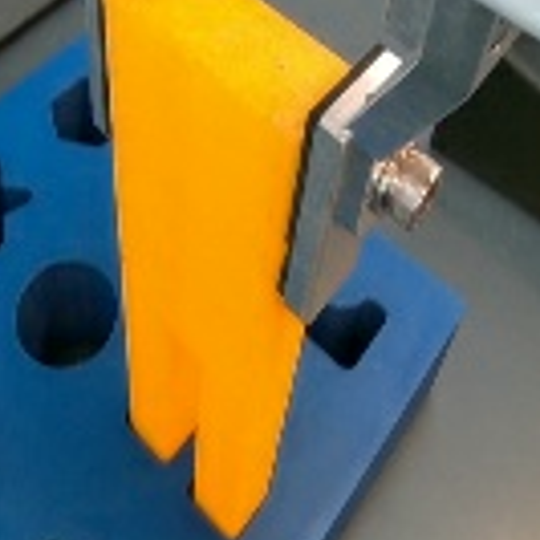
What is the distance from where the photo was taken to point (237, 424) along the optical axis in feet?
0.569

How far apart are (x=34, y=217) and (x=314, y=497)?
0.155 metres

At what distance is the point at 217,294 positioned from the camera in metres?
0.150

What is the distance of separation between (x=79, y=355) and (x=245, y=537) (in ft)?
0.407

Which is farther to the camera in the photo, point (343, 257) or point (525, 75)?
point (525, 75)

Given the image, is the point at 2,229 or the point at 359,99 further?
the point at 2,229

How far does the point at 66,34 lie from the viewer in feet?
1.395

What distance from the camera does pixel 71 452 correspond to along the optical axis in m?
0.227

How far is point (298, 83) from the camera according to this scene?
0.120 meters

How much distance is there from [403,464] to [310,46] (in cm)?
20.6

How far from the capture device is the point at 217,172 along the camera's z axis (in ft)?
0.427

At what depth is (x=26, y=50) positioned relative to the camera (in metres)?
0.414

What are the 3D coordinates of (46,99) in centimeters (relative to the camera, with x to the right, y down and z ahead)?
(-11.6, -6.7, 32.2)

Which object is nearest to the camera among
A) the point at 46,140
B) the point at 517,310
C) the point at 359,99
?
the point at 359,99

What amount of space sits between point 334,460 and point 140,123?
5.35 inches

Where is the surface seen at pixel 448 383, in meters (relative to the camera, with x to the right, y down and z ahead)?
(0.085, 0.042, 0.322)

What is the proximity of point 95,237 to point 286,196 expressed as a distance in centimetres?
17.6

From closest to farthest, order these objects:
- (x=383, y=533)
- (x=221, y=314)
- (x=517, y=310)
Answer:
(x=221, y=314) < (x=383, y=533) < (x=517, y=310)

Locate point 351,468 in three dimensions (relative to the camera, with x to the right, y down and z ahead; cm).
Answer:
(2.9, 5.5, 23.9)

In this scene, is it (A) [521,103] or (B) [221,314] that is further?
(A) [521,103]

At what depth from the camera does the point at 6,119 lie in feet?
1.018

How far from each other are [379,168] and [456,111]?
0.951 ft

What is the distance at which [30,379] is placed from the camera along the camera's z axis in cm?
24.0
